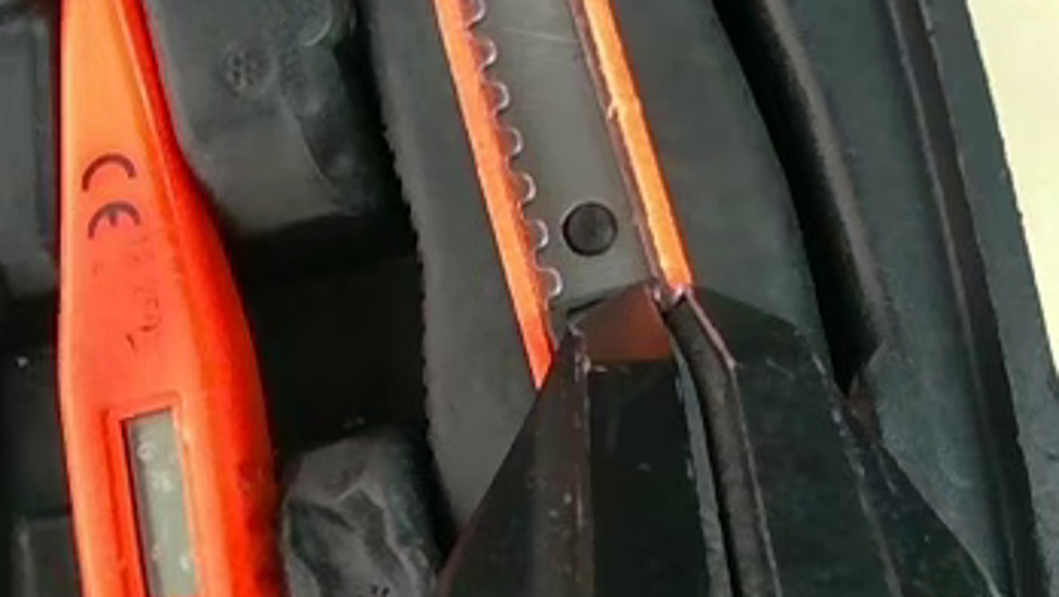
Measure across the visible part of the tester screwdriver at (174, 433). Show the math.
True size ≈ 1.7 cm
Endpoints: (67, 447), (266, 422)
Size in pixels = √((266 − 67)² + (447 − 422)²) = 201 px
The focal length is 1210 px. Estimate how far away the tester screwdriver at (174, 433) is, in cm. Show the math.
Depth = focal length × true size ÷ size in pixels = 1210 × 1.7 ÷ 201 = 10.2 cm
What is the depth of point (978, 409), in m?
0.095
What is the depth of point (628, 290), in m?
0.102
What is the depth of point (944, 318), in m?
0.096
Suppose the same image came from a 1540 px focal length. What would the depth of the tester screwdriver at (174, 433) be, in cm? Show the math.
Depth = focal length × true size ÷ size in pixels = 1540 × 1.7 ÷ 201 = 13.0 cm
